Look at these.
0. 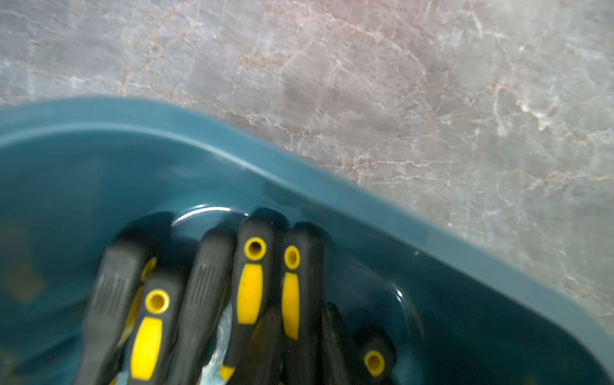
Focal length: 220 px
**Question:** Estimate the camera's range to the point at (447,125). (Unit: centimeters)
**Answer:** 11.4

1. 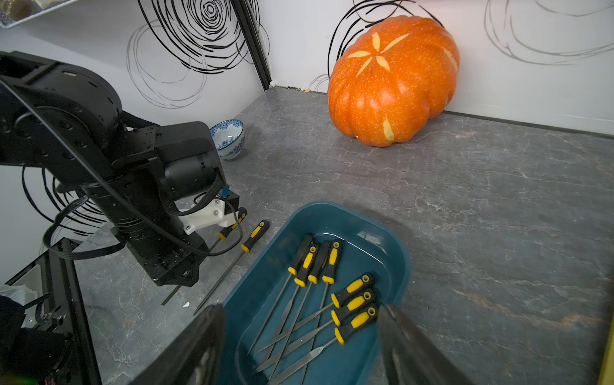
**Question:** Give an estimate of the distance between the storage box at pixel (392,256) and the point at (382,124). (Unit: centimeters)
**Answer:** 20.6

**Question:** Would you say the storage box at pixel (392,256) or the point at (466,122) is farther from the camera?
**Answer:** point at (466,122)

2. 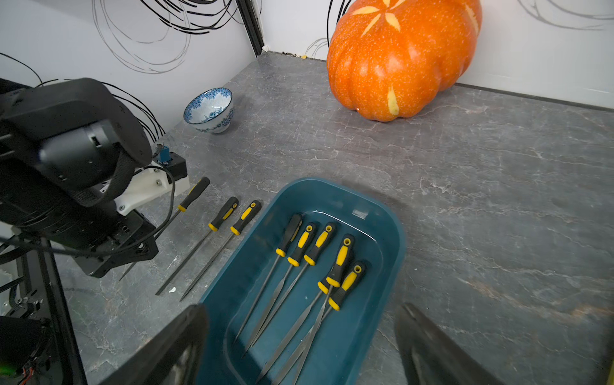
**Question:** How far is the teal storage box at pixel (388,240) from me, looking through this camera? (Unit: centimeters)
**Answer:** 25.7

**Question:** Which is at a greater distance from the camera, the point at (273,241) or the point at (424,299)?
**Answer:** point at (273,241)

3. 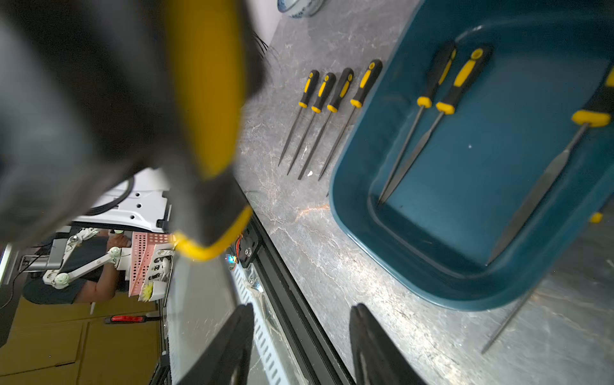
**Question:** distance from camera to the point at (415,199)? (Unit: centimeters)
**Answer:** 22.6

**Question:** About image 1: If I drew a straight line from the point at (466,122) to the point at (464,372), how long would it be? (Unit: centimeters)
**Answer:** 39.5

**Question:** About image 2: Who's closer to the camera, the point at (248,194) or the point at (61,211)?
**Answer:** point at (61,211)

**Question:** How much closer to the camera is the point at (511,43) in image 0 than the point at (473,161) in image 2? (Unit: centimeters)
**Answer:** 19.9

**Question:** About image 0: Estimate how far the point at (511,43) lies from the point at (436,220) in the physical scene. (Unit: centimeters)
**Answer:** 10.4

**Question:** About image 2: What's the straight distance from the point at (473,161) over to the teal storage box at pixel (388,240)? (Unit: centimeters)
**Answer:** 19.2

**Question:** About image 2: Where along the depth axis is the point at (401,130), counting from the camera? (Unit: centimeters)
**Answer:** 38.5

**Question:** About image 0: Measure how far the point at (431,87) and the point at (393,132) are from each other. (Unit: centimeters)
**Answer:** 3.2

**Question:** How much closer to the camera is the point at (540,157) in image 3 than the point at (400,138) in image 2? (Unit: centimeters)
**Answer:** 20.9

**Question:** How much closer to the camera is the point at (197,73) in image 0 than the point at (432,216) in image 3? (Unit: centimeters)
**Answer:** 10.8

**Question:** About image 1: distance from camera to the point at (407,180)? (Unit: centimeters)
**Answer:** 37.9

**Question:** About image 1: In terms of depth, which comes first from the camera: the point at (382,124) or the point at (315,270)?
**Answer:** point at (315,270)

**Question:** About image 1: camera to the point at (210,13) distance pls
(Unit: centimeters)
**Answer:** 61.4

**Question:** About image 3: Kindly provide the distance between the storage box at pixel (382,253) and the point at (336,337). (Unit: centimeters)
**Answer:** 14.0

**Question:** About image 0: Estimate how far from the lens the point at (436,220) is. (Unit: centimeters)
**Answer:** 11.1

